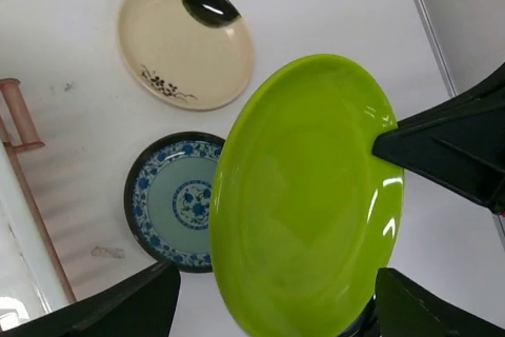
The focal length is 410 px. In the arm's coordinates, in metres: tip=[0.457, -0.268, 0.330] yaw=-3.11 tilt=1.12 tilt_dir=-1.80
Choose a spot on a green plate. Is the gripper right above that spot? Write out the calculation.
Green plate: pixel (306, 209)
Going straight down, the gripper lands at: (234, 276)
Error right in the picture: about 0.048 m
Error up in the picture: about 0.039 m
Picture right, in the arm's axes = (cos(yaw), sin(yaw)) = (cos(-3.11), sin(-3.11)) = (-1.000, -0.032)
Picture up, in the arm's axes = (-sin(yaw), cos(yaw)) = (0.032, -1.000)
Move = error right * picture right + error up * picture up = 0.048 * (-1.000, -0.032) + 0.039 * (0.032, -1.000) = (-0.047, -0.041) m
New position = tip + move = (0.457, -0.268) + (-0.047, -0.041) = (0.410, -0.309) m
Distance to move = sqrt((-0.047)^2 + (-0.041)^2) = 0.062 m
Lined up (within 0.02 m)? 0.062 >= 0.02, so no
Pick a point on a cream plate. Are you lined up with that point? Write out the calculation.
Cream plate: pixel (184, 40)
Going straight down, the gripper lands at: (234, 276)
Error right in the picture: about 0.025 m (measured in the arm's xy plane; from this camera angle, the point appears left of the landing spot)
Error up in the picture: about 0.273 m
Picture right, in the arm's axes = (cos(yaw), sin(yaw)) = (cos(-3.11), sin(-3.11)) = (-1.000, -0.032)
Picture up, in the arm's axes = (-sin(yaw), cos(yaw)) = (0.032, -1.000)
Move = error right * picture right + error up * picture up = 0.025 * (-1.000, -0.032) + 0.273 * (0.032, -1.000) = (-0.016, -0.274) m
New position = tip + move = (0.457, -0.268) + (-0.016, -0.274) = (0.441, -0.542) m
Distance to move = sqrt((-0.016)^2 + (-0.274)^2) = 0.274 m
Lined up (within 0.02 m)? 0.274 >= 0.02, so no
